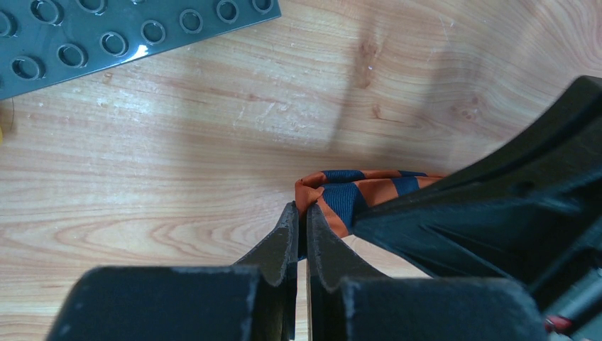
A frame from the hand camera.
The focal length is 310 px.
Q: The grey studded plate at (121, 35): more than 0.06m from the lens or not? True or false?
A: True.
Q: Distance of the grey studded plate at (121, 35) relative to the point at (489, 191)? Tell me briefly.
A: About 0.162m, straight-line.
Q: Pick the nearer of the point at (578, 15) and the point at (575, 209). Tell me briefly.
A: The closer one is the point at (575, 209).
